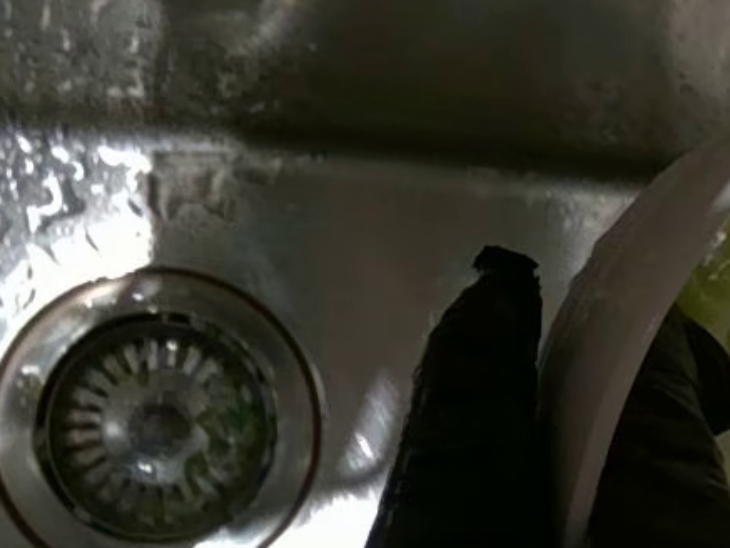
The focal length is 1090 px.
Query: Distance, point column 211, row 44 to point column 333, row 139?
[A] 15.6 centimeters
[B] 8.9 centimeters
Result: B
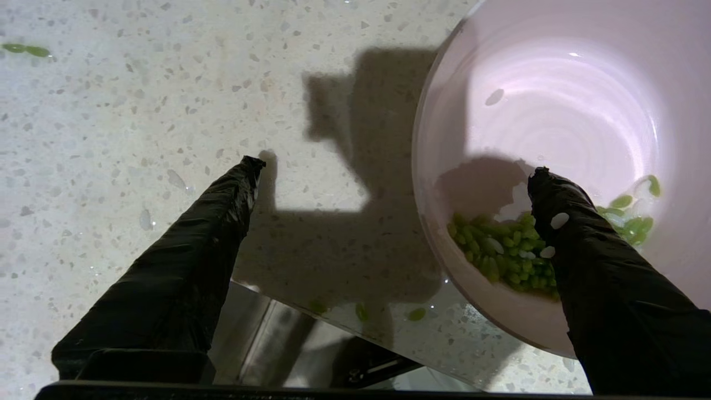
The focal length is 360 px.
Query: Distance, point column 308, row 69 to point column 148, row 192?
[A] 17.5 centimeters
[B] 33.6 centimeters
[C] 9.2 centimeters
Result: C
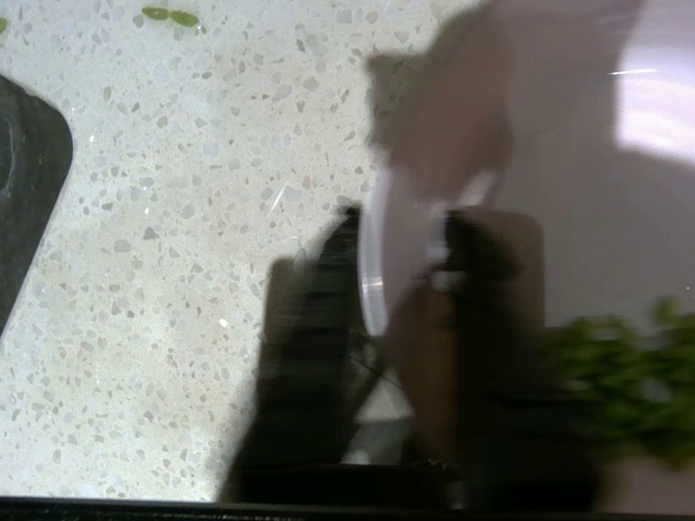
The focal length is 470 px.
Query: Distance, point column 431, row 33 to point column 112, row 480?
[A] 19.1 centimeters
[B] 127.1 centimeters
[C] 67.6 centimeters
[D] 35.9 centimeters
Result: A
